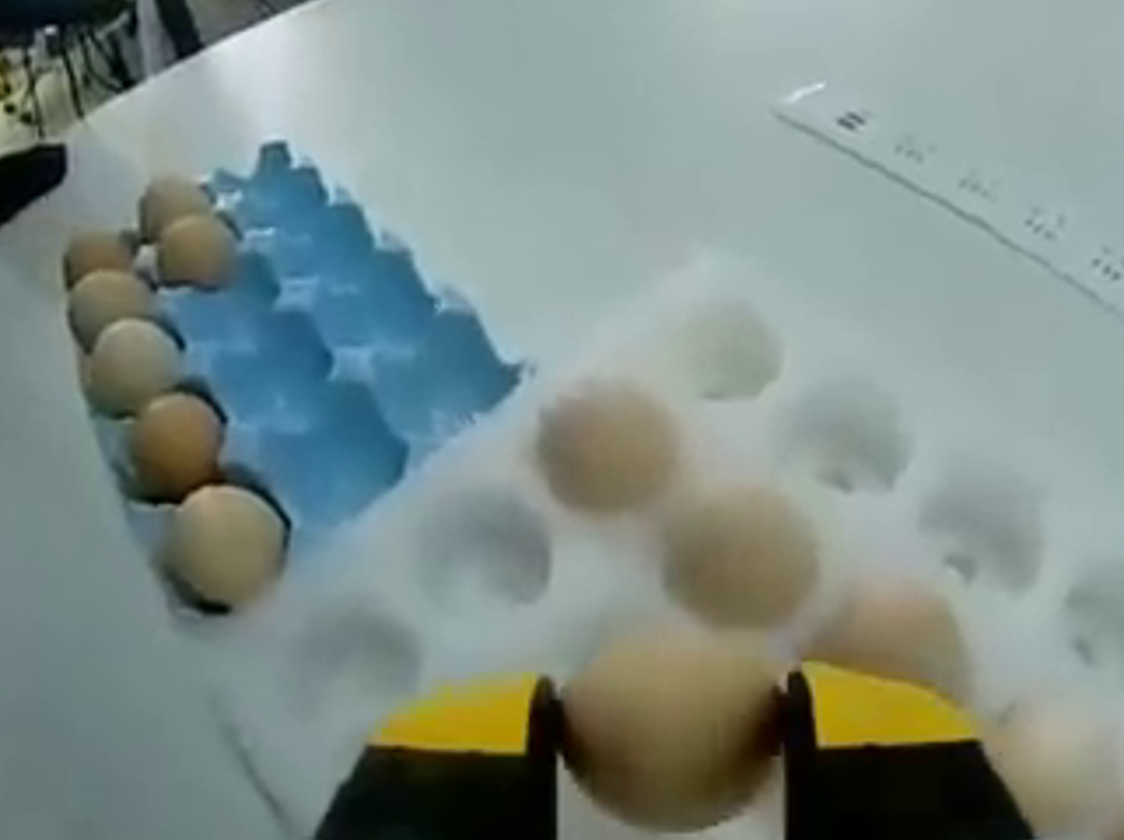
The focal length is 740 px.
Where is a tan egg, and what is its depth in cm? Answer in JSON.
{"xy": [737, 544], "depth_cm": 18.8}
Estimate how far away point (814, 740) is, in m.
0.085
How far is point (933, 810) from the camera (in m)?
0.066
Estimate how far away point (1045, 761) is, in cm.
13.9
